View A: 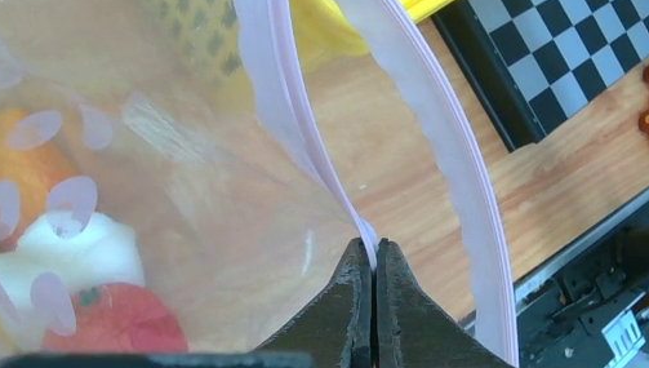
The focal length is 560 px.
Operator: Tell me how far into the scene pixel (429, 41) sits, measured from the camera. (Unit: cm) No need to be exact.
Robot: I'd estimate 50 cm.
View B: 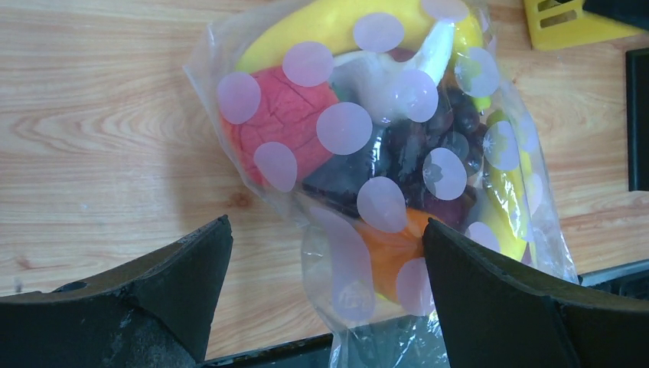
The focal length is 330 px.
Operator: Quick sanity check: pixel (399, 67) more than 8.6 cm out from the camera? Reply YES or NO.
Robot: YES
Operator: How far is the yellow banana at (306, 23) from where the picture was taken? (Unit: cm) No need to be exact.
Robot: 17 cm or so.
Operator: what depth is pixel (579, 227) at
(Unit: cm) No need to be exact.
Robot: It's roughly 36 cm from the lens.
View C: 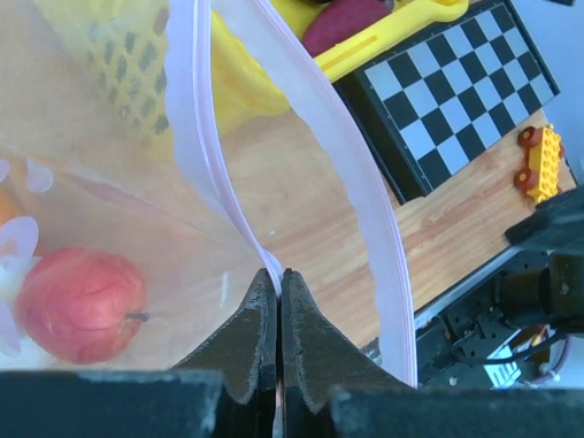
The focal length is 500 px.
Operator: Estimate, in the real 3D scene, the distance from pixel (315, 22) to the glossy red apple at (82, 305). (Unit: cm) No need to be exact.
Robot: 37 cm or so.
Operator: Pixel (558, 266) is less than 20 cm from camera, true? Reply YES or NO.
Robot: NO
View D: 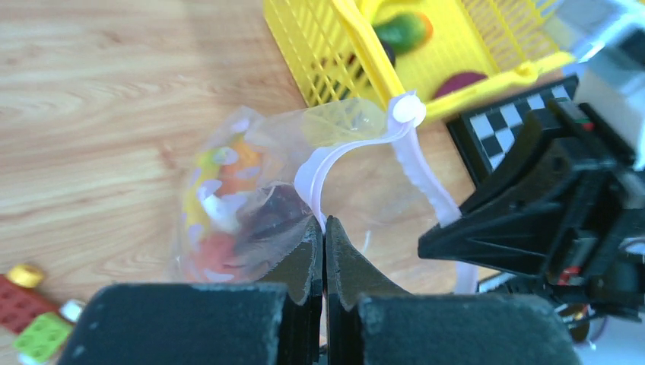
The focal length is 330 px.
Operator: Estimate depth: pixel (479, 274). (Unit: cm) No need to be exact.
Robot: Maybe 51 cm.
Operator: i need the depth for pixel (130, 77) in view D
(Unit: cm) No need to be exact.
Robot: Looks like 43 cm.
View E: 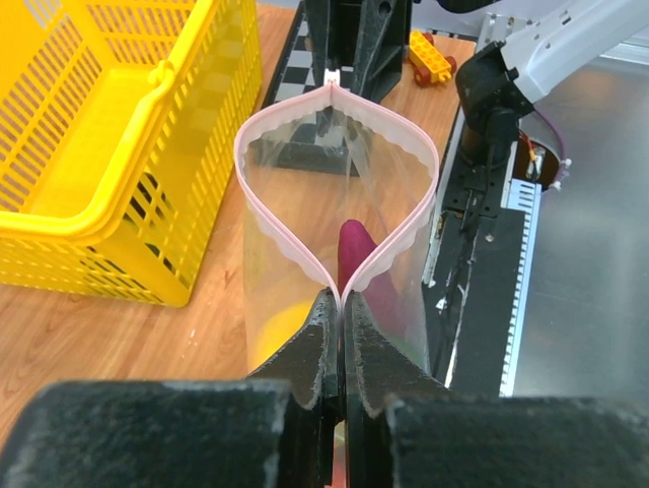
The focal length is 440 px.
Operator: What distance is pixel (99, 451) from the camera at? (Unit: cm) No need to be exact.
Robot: 3 cm.
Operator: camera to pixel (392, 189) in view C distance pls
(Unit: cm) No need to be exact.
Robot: Looks like 54 cm.
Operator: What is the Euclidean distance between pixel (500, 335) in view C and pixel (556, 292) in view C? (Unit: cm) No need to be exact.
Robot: roughly 10 cm
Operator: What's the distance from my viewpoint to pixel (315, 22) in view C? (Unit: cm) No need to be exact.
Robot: 51 cm, roughly.
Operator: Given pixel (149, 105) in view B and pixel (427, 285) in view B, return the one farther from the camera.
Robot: It's pixel (149, 105) in view B.
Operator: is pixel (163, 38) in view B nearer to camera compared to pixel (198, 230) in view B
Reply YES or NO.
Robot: NO
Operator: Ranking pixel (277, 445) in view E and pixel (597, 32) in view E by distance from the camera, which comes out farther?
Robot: Pixel (597, 32) in view E is deeper.
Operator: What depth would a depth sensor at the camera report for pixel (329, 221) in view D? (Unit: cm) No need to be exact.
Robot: About 13 cm from the camera.
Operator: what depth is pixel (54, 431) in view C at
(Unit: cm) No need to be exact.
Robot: 3 cm from the camera.
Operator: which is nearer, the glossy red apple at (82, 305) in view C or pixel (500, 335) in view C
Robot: Should be the glossy red apple at (82, 305) in view C.
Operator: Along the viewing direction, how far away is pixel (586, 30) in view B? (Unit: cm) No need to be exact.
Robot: It's 26 cm away.
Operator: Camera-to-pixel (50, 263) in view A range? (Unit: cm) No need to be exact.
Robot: It's 32 cm away.
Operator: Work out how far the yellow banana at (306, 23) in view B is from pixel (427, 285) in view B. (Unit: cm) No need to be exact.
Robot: Around 14 cm, point to point.
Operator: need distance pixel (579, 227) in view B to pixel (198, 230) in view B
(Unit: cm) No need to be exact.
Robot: It's about 40 cm.
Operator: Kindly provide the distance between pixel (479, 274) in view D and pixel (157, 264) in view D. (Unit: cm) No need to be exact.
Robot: The distance is about 46 cm.
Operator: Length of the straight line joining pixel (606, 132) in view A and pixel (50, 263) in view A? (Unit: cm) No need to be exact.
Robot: 53 cm
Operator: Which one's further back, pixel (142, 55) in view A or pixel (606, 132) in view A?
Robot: Pixel (606, 132) in view A is more distant.
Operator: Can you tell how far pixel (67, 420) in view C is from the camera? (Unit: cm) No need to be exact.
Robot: Around 3 cm.
